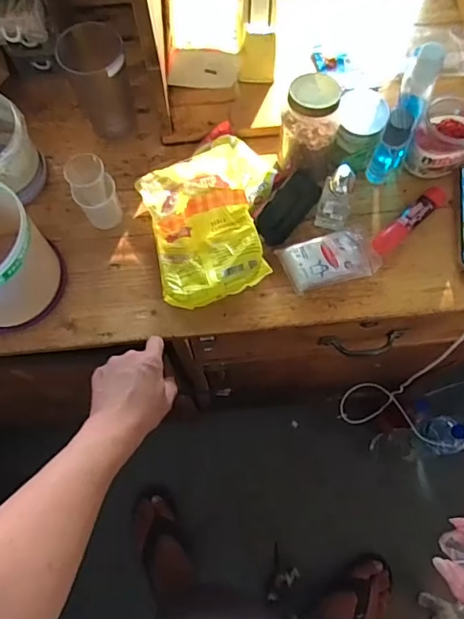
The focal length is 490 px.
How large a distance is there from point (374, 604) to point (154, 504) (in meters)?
0.600

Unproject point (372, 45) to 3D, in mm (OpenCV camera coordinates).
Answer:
(217, -408, 762)

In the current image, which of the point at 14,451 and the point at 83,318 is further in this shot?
the point at 14,451

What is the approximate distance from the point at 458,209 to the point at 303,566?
104.6 centimetres

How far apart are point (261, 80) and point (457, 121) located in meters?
0.280

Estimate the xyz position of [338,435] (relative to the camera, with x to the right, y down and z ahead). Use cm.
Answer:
(29.4, 34.8, 136.0)

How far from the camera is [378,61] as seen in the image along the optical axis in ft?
2.413

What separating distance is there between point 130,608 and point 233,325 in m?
0.925

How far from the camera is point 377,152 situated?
67.2cm

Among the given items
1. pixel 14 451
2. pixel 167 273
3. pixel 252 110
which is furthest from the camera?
pixel 14 451

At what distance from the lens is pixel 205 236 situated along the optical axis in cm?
64.0

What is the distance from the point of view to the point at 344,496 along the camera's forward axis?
52.07 inches

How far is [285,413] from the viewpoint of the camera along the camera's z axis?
1420 millimetres

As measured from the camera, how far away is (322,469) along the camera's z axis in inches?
53.09

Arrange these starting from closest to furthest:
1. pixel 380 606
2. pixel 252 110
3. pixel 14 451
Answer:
pixel 252 110 → pixel 380 606 → pixel 14 451

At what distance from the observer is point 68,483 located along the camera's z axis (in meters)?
0.407

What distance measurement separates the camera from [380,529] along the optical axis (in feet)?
4.154

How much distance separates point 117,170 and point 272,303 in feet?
0.974

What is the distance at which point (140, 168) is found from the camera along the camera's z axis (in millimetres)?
714

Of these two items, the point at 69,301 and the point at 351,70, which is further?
the point at 351,70

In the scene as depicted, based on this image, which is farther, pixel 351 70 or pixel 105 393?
pixel 351 70

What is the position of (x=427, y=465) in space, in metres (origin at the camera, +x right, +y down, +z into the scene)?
(0.542, 0.432, 1.369)

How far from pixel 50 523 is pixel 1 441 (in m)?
1.088
